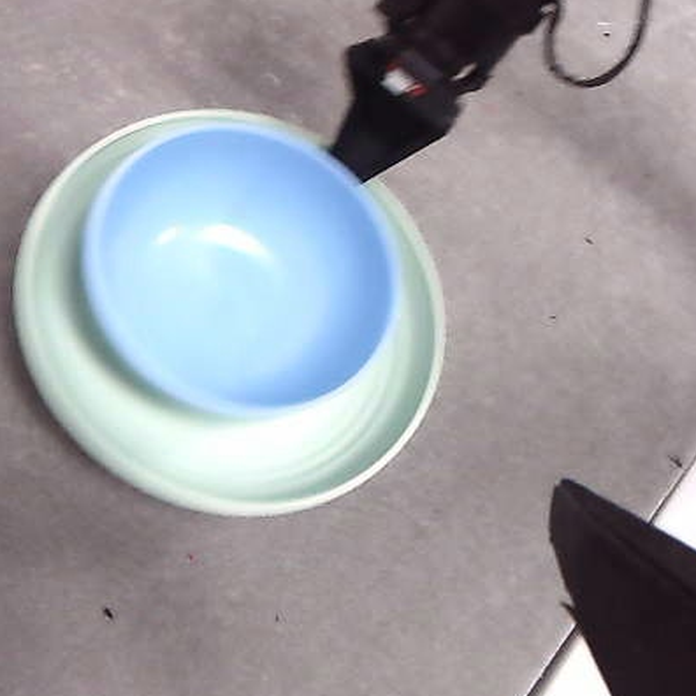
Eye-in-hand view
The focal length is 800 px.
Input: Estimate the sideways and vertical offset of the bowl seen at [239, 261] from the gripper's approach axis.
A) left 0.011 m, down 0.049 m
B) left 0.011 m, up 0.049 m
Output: A
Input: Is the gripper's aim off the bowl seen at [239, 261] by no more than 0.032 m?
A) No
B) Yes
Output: A
